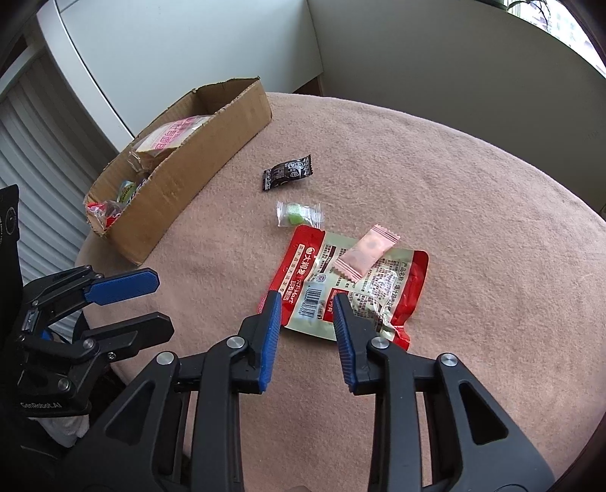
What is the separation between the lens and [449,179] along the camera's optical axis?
0.177 m

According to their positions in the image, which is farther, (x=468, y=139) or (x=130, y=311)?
(x=468, y=139)

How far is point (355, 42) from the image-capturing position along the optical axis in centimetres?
48.9

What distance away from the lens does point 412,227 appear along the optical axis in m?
0.163

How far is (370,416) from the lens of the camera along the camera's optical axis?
0.343 ft

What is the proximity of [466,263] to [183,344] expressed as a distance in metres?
0.220

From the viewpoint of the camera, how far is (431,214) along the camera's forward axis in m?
0.165

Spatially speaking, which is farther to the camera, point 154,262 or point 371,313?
point 154,262

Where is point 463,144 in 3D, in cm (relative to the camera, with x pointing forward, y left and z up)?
(19.4, -17.3, 10.2)

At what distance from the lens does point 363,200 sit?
7.30 inches

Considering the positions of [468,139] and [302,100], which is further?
[302,100]

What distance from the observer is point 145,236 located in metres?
0.192

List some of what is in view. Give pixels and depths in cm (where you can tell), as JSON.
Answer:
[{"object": "cardboard box", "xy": [212, 151], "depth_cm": 22.2}, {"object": "red snack packet", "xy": [352, 284], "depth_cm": 14.0}, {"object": "clear-wrapped green candy", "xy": [299, 213]}, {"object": "white radiator", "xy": [34, 151]}, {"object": "round table", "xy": [473, 181], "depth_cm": 17.0}, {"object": "black candy", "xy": [288, 172], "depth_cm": 20.7}]

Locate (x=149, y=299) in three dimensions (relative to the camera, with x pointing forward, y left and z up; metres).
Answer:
(0.177, 0.142, -0.055)

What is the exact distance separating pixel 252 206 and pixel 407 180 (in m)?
0.142

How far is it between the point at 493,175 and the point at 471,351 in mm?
167

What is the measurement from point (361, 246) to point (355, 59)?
0.684m

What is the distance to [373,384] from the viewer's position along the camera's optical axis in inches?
2.45
